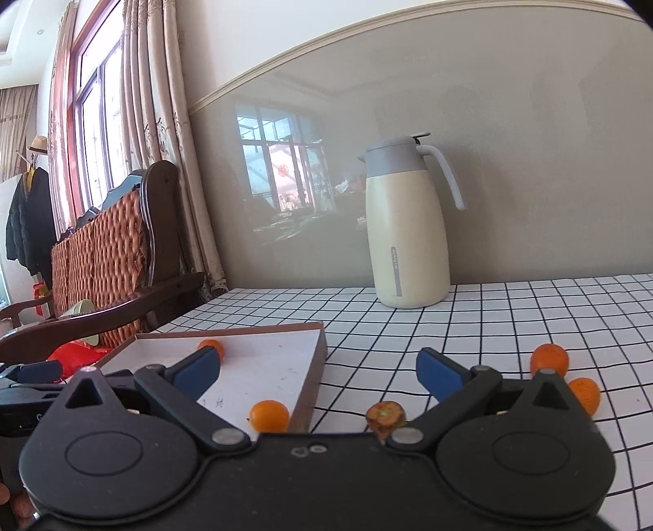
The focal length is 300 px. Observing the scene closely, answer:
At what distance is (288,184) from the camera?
0.680 metres

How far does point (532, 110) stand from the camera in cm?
38.5

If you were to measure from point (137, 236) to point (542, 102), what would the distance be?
0.986 m

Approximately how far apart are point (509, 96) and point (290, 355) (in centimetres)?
57.5

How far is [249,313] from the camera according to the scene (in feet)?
1.995

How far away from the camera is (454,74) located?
1.422ft

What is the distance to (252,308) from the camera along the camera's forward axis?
2.061 feet

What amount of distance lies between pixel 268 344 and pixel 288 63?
0.615 m

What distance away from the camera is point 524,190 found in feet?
1.450

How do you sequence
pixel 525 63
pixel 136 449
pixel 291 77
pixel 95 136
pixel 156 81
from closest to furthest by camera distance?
pixel 136 449, pixel 525 63, pixel 291 77, pixel 156 81, pixel 95 136

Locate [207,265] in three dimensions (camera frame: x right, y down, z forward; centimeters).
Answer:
(-31.7, -3.5, 82.8)

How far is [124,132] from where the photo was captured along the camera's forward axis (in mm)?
809

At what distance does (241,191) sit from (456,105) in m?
0.553

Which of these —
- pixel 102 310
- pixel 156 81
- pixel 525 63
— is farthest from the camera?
pixel 156 81

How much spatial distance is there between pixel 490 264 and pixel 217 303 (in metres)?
0.611

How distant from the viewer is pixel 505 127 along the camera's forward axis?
42.4 cm

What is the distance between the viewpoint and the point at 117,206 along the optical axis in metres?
0.798

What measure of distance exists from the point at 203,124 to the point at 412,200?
0.657 metres

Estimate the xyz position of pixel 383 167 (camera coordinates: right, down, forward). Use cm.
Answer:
(9.7, -16.8, 43.7)

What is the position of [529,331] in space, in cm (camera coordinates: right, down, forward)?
(26.9, 6.9, 32.0)

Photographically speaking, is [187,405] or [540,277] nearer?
[187,405]

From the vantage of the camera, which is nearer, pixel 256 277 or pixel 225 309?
pixel 225 309

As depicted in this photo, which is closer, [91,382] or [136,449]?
[136,449]
